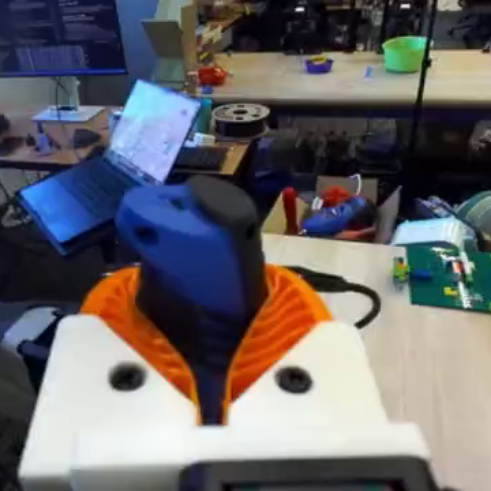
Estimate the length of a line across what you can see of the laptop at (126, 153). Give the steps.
Real span ≈ 42.3 cm
Opposite edges: (43, 232), (187, 97)
Apparent span = √((187 − 43)² + (232 − 97)²) = 197 px
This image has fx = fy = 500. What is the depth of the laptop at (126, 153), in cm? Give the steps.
Depth = focal length × real span ÷ apparent span = 500 × 42.3 ÷ 197 = 107.4 cm
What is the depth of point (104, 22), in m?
1.75
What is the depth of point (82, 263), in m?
2.42
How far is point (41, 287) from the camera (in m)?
2.29
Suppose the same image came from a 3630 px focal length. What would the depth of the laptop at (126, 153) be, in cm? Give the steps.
Depth = focal length × real span ÷ apparent span = 3630 × 42.3 ÷ 197 = 779.4 cm
